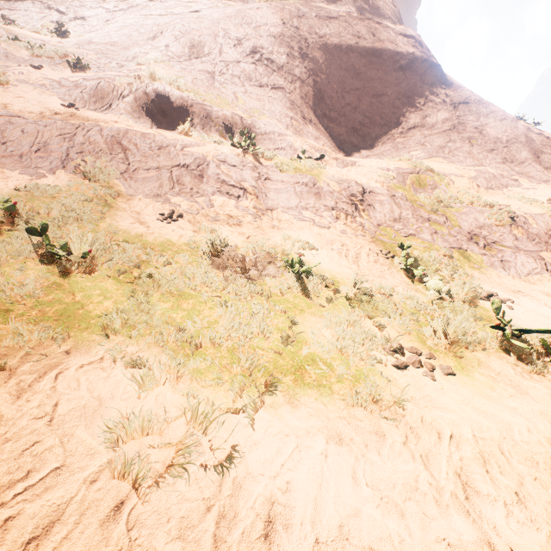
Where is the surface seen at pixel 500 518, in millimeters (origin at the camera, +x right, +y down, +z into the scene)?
(1440, 1556, 1763)

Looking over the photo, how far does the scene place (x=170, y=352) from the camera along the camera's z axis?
2.30 meters

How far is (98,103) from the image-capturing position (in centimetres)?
872

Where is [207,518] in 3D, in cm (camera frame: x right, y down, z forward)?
(-36, 128, 145)

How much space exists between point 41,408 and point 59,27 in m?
20.2

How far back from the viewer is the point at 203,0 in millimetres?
20109

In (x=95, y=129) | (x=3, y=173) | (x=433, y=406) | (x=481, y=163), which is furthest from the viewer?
(x=481, y=163)

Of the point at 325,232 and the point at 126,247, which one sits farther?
the point at 325,232

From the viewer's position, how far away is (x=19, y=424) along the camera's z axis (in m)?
1.68

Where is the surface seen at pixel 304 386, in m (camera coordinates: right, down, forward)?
(0.26, 0.99, 2.44)

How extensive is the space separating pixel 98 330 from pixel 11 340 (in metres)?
0.60

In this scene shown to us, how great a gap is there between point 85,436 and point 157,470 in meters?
0.50

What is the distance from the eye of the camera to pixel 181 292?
348 cm

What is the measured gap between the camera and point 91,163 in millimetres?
6219

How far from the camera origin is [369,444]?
2.08 m

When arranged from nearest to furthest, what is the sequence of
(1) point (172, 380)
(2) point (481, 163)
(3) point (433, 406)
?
(1) point (172, 380) → (3) point (433, 406) → (2) point (481, 163)

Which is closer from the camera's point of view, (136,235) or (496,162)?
(136,235)

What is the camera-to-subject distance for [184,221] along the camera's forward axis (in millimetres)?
5430

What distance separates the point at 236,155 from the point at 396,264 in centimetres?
481

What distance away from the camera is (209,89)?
10.6 metres

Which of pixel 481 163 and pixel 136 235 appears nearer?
pixel 136 235

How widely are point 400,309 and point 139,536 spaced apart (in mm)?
4029

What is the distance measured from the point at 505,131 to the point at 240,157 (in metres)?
14.6
